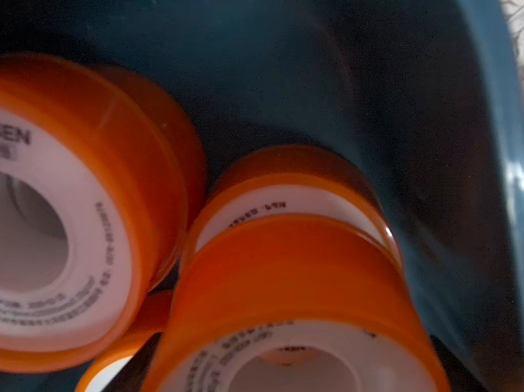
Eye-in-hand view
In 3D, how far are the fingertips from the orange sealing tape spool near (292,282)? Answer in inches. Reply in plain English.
Measured at the fingertips, my distance to the orange sealing tape spool near (292,282) is 1.8 in.
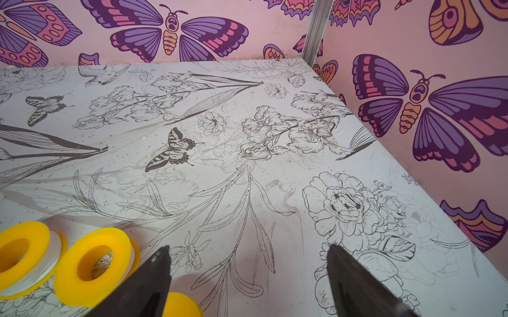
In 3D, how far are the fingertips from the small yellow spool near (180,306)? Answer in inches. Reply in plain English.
Measured at the fingertips, my distance to the small yellow spool near (180,306) is 3.9 in.
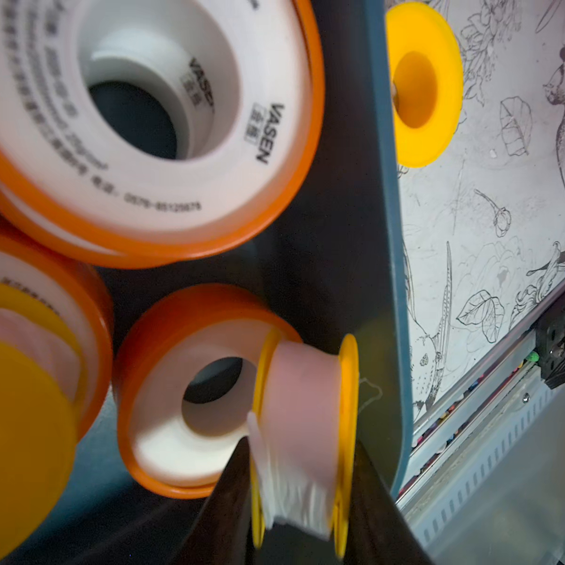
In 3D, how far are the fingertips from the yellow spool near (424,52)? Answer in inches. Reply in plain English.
Measured at the fingertips, my distance to the yellow spool near (424,52) is 5.9 in.
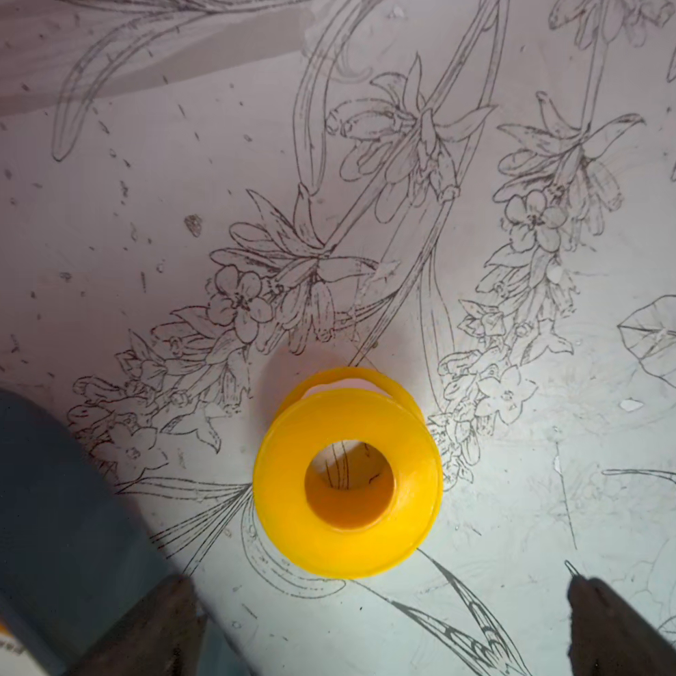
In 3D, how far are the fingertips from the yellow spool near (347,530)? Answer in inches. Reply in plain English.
Measured at the fingertips, my distance to the yellow spool near (347,530) is 1.8 in.
